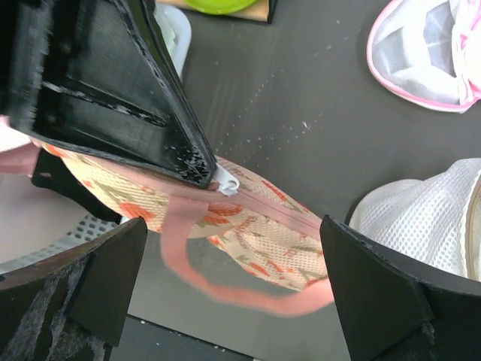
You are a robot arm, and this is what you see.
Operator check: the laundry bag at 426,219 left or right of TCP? Right
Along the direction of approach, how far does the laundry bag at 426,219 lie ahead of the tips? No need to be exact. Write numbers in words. Seventy-six millimetres
